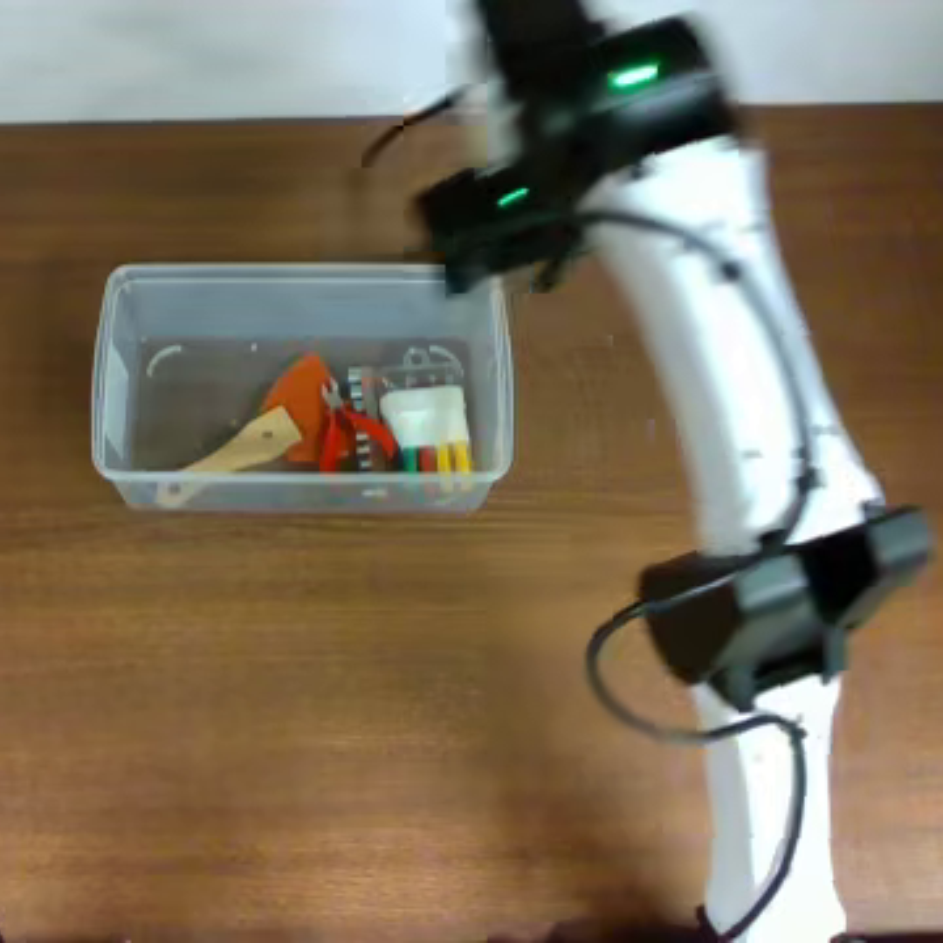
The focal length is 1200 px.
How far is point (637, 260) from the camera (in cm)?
55.5
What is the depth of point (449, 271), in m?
0.726
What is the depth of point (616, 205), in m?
0.545
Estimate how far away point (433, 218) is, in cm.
72.1
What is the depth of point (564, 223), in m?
0.653
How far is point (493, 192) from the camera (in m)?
0.702
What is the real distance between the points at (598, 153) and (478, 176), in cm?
16.7
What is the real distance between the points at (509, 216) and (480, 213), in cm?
1.7
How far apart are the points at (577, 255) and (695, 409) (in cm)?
19.5
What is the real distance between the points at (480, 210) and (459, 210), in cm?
2.3
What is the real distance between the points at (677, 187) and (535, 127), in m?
0.077
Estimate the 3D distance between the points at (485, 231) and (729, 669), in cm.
28.6
